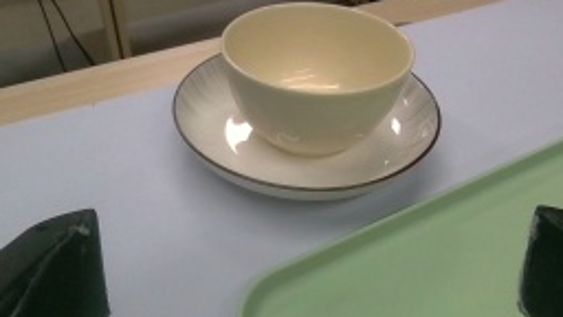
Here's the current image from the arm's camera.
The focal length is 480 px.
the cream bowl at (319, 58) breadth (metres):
0.101
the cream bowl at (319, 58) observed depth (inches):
13.9
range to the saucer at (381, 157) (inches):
12.7
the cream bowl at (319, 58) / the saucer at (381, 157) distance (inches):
3.6
